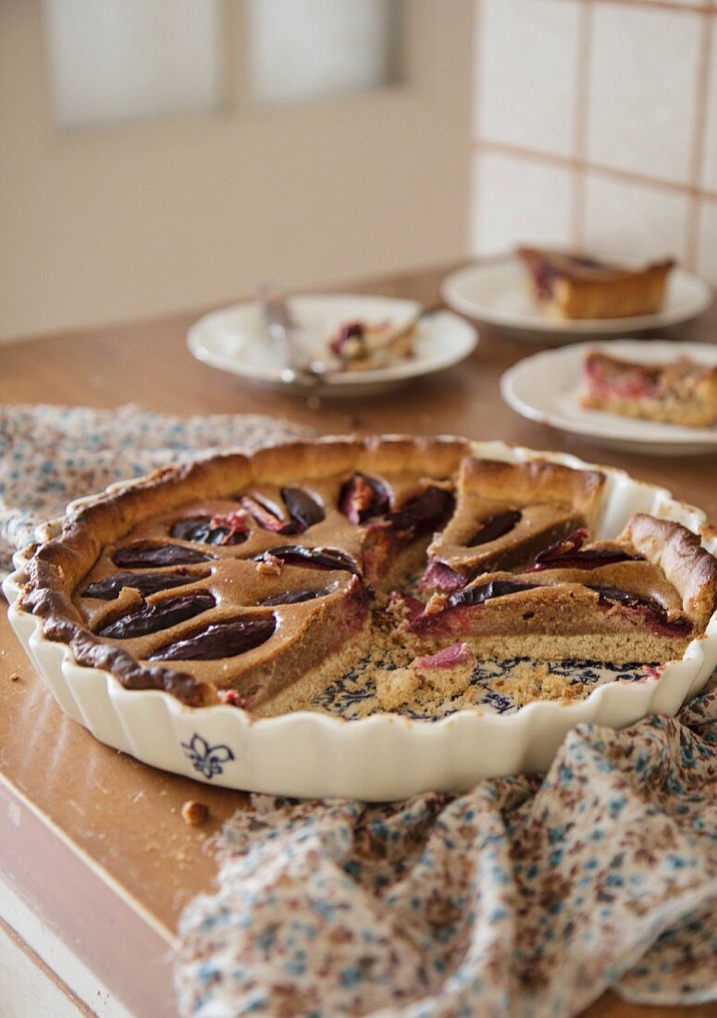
Say the depth of the silver fork seen at (290, 341). In mm, please. Answer in JSON.
Answer:
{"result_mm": 1118}
Looking at the picture, what's the actual width of the silver fork seen at (290, 341) (mm)? Answer in JSON.
Answer:
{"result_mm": 19}
how far away is the small white saucer seen at (319, 323) from the camera in this shot
In mm, please. Answer in JSON.
Answer:
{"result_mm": 1184}
Give the 3D distance separating the dark purple plum slice seen at (218, 640) and the small white saucer seen at (319, 323). In mm, please. Answer in JSON.
Answer:
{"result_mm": 435}
Judging true size rather than image size, which is larger, the small white saucer seen at (319, 323) or the dark purple plum slice seen at (218, 640)? Answer in JSON.
Answer:
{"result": "small white saucer"}
